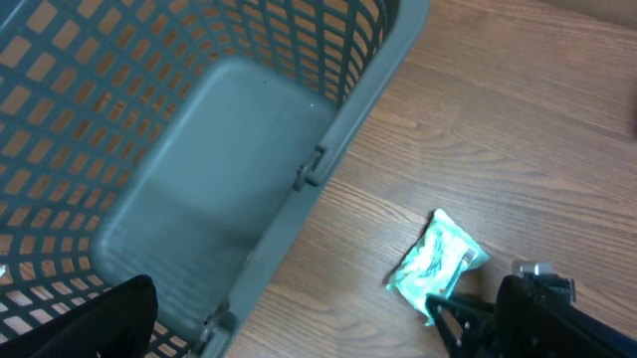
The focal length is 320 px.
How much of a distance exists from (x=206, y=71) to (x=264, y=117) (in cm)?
10.9

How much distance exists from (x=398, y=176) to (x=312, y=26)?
0.756 feet

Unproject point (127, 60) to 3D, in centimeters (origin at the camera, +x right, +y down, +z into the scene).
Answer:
(-21.0, -13.1, 34.9)

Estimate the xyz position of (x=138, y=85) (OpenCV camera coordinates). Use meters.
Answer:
(-0.216, -0.114, 0.383)

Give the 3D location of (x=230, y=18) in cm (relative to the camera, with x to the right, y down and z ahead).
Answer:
(-11.0, -19.8, 39.3)

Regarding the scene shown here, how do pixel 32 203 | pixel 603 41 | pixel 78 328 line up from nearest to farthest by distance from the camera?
1. pixel 78 328
2. pixel 32 203
3. pixel 603 41

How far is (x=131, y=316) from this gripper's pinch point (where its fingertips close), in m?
0.050

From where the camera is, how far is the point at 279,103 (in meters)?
0.469

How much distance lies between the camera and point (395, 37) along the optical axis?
191 millimetres

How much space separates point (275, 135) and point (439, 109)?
24.1 centimetres

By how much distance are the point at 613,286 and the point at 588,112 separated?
23.5 cm

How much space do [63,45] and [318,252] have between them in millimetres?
354

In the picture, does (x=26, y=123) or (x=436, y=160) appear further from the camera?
(x=436, y=160)

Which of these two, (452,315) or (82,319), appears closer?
(82,319)

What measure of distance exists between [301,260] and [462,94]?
1.090ft

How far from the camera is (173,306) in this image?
424mm

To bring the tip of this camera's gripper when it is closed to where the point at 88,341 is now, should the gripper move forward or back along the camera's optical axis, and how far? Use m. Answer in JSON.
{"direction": "back", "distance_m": 0.027}

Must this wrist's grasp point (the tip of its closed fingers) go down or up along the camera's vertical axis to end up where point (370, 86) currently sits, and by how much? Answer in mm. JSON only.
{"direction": "up", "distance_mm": 88}

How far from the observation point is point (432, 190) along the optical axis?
1.468 feet

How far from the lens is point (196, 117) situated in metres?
0.473

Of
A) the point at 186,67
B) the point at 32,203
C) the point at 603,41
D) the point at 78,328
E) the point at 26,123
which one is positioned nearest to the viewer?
the point at 78,328

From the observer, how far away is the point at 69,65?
0.980 ft

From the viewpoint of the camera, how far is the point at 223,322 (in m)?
0.171

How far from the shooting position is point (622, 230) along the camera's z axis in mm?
418

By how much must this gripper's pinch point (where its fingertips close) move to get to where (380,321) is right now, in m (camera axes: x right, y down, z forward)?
(0.080, 0.151, 0.325)

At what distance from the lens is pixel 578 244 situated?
419 mm
